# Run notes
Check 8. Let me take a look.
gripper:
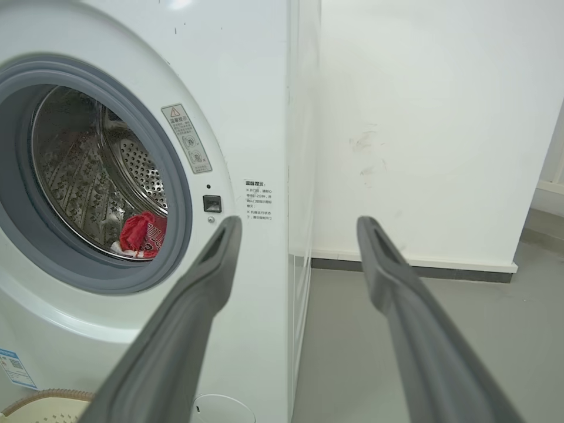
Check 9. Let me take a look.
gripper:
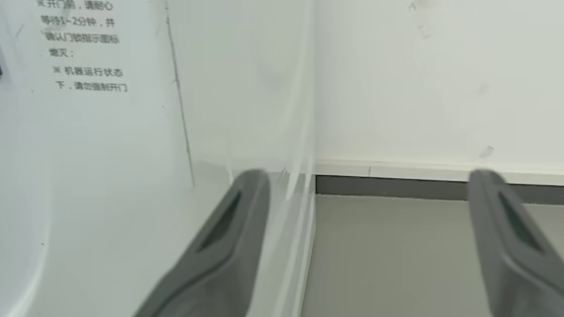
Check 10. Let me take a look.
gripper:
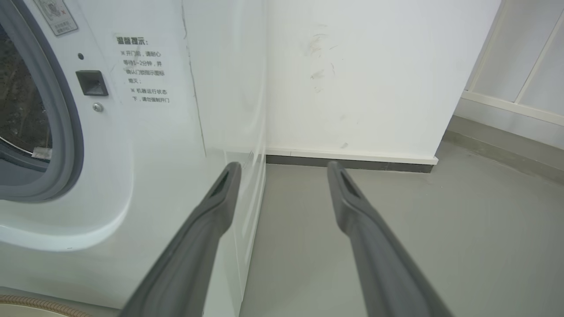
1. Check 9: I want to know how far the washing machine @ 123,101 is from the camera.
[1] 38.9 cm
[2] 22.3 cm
2
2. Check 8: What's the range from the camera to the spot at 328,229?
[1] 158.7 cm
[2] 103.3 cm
2
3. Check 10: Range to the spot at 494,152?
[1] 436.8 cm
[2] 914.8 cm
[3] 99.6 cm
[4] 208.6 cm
3
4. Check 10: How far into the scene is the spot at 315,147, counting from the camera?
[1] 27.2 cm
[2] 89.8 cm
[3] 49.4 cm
2
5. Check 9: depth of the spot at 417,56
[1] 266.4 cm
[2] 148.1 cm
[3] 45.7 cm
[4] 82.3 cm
4
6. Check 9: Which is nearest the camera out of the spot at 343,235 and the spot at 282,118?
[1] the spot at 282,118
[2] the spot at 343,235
1
